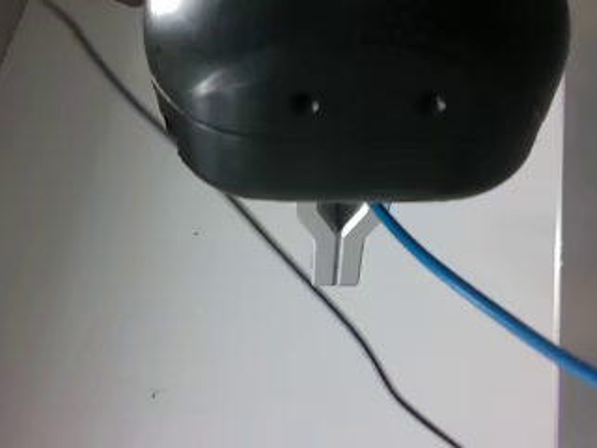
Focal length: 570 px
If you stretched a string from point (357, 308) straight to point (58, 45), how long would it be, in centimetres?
Straight line: 76.6 cm.

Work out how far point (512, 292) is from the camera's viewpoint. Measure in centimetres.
Maybe 35.7 cm.

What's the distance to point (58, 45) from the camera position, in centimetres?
I'd say 93.0 cm.

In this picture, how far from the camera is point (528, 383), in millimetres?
Depth: 331 mm.

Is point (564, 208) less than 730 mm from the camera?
yep

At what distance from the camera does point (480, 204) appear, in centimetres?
39.1 cm.

